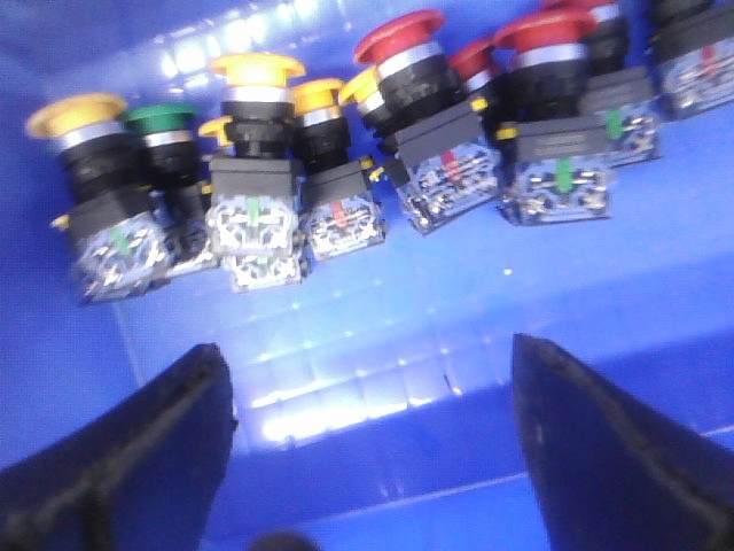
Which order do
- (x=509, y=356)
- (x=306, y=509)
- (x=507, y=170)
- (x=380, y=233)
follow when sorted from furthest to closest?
(x=306, y=509) → (x=509, y=356) → (x=380, y=233) → (x=507, y=170)

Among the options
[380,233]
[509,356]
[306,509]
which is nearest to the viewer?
[380,233]

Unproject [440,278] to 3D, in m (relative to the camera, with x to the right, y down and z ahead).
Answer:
(0.035, 0.014, 0.270)

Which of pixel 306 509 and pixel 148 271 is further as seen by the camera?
pixel 306 509

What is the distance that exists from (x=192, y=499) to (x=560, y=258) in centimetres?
20.9

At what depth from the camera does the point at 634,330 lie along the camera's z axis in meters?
0.260

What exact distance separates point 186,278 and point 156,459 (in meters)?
0.214

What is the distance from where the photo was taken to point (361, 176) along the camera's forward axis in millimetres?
242

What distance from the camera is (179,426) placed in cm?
8.9

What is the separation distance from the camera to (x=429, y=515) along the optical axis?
26.8cm

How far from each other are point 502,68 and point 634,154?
64 mm

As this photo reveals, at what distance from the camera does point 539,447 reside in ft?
0.335

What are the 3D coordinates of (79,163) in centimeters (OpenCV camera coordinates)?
(-11.3, -3.4, 22.2)

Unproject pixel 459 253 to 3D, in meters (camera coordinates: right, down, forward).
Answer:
(0.044, 0.001, 0.268)

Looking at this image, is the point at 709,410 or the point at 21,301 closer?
the point at 21,301

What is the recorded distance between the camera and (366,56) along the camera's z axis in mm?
222

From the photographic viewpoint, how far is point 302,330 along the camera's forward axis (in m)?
0.281

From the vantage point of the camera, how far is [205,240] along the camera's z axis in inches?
9.90

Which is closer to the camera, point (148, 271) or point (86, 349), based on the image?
point (148, 271)

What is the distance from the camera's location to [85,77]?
27.9cm

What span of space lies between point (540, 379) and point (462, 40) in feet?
0.633

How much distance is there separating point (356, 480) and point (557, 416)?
0.212m

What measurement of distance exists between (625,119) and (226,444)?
0.195 metres
